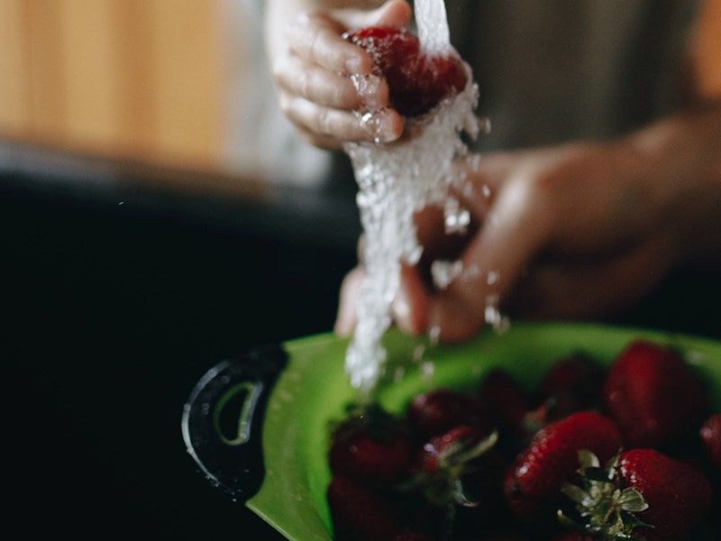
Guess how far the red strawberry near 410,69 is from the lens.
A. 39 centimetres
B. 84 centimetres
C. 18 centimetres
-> A
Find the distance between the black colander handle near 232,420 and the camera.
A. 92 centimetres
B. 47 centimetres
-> B
